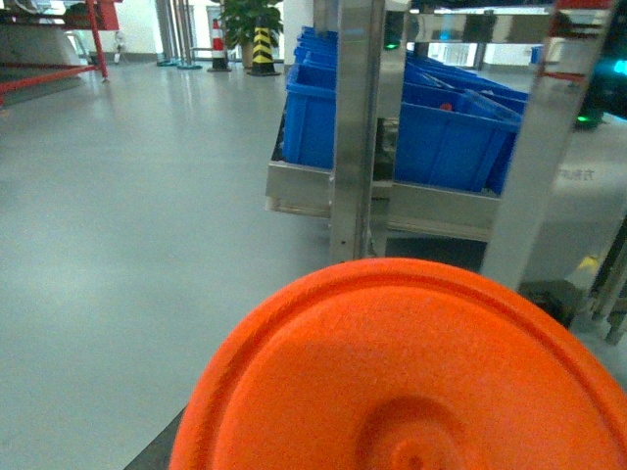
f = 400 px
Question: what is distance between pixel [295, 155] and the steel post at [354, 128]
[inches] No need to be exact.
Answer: 7 inches

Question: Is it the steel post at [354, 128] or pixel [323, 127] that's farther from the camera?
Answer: pixel [323, 127]

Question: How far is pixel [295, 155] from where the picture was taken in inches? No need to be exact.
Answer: 33 inches

